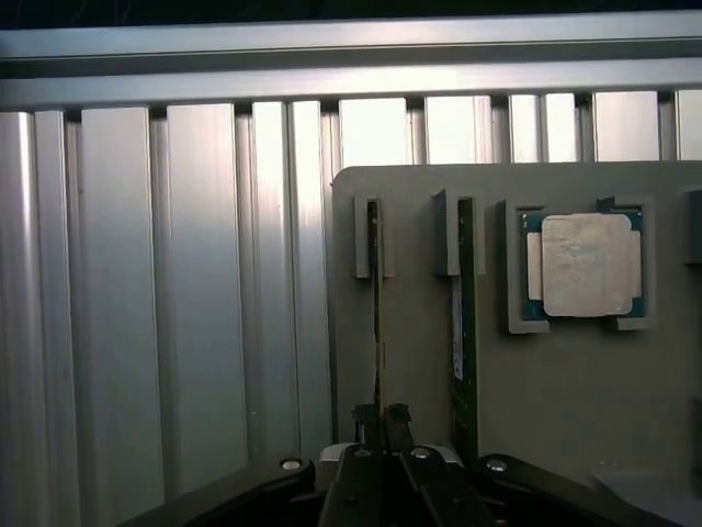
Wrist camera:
Operator: How far do you reckon the square silver processor chip at (580, 264) is from the grey holder plate at (416, 363) in millimetres? Format: JSON
Robot: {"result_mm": 82}
Operator: For my lab report, what is the width of the square silver processor chip in millimetres? Format: JSON
Robot: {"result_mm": 44}
